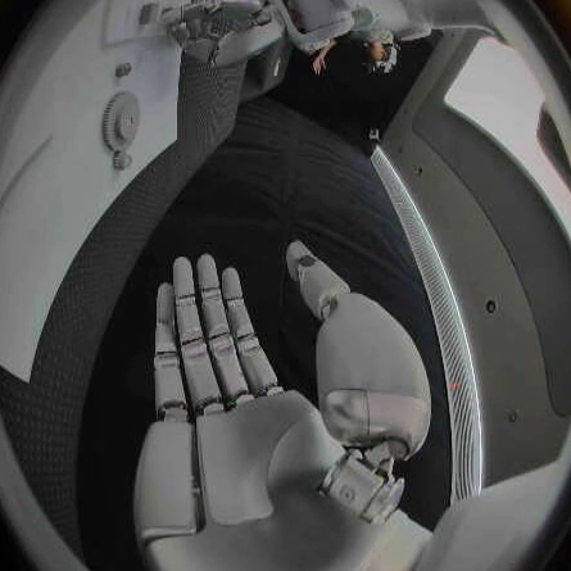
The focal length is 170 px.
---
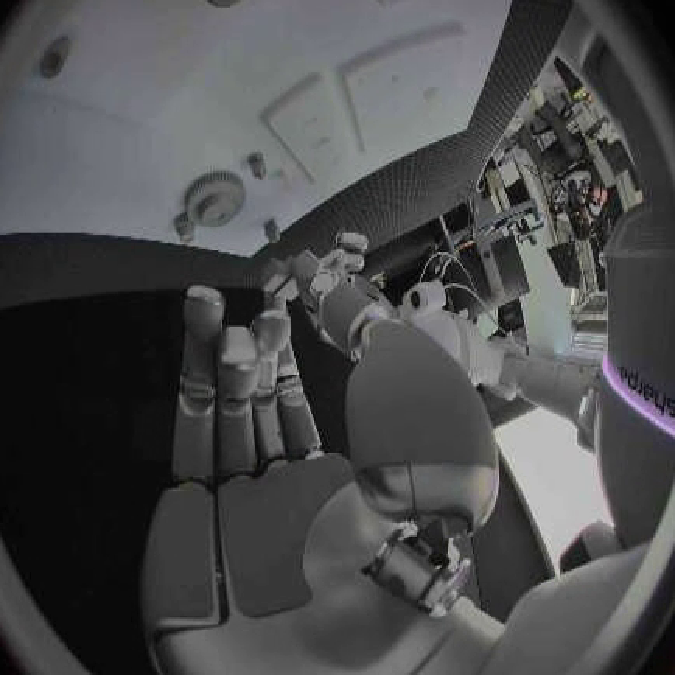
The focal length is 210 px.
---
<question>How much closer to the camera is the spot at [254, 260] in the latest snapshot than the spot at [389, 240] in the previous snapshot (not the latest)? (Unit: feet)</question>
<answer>3.4</answer>
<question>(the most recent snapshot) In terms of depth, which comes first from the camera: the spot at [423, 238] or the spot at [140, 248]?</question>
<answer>spot at [140, 248]</answer>
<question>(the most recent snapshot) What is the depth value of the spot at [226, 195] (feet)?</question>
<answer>0.5</answer>
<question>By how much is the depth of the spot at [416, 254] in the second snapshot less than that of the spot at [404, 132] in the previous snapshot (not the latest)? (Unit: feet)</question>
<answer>0.9</answer>
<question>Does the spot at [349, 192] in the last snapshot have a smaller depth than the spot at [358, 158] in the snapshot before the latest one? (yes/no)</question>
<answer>Yes.</answer>
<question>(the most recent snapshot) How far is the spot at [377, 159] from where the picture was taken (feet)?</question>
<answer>0.8</answer>
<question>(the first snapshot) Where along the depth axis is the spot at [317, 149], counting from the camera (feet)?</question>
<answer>5.3</answer>
